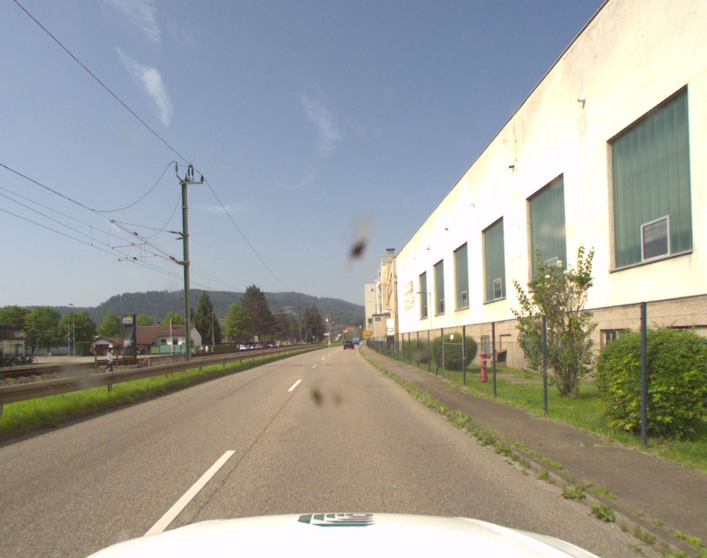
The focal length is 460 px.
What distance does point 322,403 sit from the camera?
11.1 metres

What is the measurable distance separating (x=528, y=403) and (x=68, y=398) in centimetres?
1014

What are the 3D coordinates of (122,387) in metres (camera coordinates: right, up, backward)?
(-6.64, -3.07, -12.50)

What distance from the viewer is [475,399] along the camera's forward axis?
1097 centimetres

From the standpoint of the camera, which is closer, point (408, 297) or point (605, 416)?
point (605, 416)

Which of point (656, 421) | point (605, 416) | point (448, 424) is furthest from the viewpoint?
point (448, 424)

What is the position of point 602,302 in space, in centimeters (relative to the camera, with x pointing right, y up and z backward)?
(774, -80, -1488)

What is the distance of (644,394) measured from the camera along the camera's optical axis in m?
5.99

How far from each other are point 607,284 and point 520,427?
9.24 metres

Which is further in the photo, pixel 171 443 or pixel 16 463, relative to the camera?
pixel 171 443

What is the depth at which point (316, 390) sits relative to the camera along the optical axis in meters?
14.2

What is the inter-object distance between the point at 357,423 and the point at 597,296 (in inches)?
413

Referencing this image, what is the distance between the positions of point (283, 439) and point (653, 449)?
198 inches

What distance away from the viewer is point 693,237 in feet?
37.3

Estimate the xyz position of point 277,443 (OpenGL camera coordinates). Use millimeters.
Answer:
(-1159, -2431, -6543)

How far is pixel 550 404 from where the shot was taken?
31.4 feet

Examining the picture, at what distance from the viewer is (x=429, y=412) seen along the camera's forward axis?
32.3 feet

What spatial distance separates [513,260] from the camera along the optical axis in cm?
2181

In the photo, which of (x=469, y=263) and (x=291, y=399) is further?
(x=469, y=263)

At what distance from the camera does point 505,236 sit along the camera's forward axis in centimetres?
2273

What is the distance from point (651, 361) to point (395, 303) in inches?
1928

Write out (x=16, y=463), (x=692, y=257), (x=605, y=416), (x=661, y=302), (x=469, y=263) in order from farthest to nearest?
(x=469, y=263), (x=661, y=302), (x=692, y=257), (x=605, y=416), (x=16, y=463)

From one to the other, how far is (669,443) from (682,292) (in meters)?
7.22
